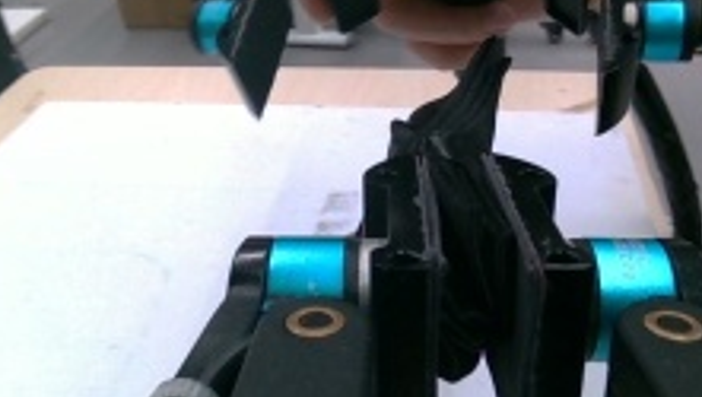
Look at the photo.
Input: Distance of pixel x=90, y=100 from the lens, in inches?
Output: 25.7
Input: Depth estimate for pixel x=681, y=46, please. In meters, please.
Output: 0.162
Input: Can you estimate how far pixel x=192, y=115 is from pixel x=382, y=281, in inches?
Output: 20.9
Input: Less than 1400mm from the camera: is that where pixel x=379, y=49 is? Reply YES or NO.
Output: NO
